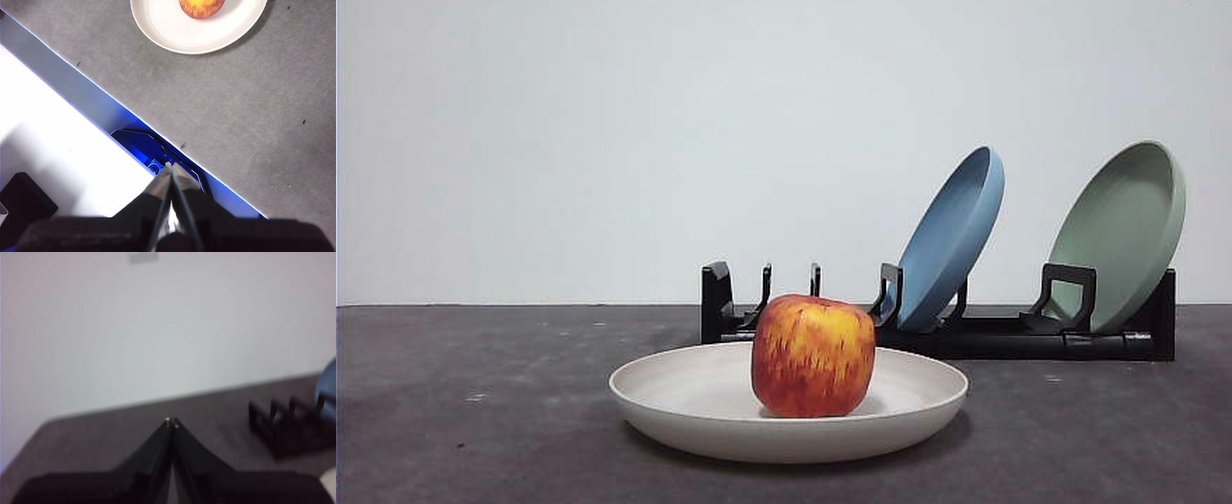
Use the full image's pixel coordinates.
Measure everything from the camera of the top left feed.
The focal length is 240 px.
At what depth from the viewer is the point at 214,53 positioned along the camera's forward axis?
1.148ft

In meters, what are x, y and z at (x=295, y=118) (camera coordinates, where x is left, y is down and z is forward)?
(-0.163, -0.009, 0.315)

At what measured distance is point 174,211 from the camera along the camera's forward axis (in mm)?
113

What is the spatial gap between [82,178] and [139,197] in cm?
29.8

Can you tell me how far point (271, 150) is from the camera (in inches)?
12.38

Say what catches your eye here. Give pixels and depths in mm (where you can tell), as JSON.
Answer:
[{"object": "apple", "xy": [200, 7]}, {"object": "plate", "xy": [173, 29], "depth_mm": 364}]

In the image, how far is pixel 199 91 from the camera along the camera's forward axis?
13.60 inches

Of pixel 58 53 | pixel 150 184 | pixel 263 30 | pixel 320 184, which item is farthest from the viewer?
pixel 58 53

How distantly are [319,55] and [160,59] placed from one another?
0.724ft

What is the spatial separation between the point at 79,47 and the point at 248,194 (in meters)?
0.342

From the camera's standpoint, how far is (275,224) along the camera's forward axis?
57 millimetres

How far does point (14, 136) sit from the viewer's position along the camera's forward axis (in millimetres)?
391

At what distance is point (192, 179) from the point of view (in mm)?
112

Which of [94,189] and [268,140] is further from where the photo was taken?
[94,189]

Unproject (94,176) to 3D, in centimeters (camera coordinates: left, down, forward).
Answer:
(11.6, 7.6, 35.6)

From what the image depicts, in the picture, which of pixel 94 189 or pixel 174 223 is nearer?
pixel 174 223

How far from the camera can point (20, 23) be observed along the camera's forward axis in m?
0.418

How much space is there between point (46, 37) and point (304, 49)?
1.325 feet
